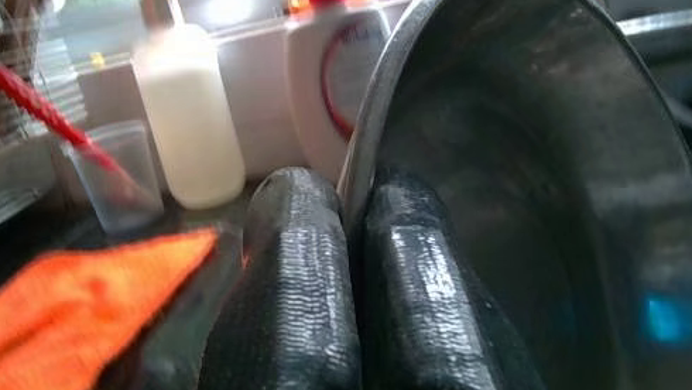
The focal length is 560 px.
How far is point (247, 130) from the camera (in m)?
0.50
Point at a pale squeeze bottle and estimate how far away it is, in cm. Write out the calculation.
Location: (194, 130)
Endpoints: (138, 88), (218, 69)
Span in the image = √((218 - 138)² + (88 - 69)²) = 82 px
Actual span ≈ 6.6 cm
Distance from the camera = focal length × actual span / span in the image = 560 × 6.6 / 82 = 45.1 cm
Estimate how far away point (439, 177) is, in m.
0.16
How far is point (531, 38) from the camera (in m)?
0.17
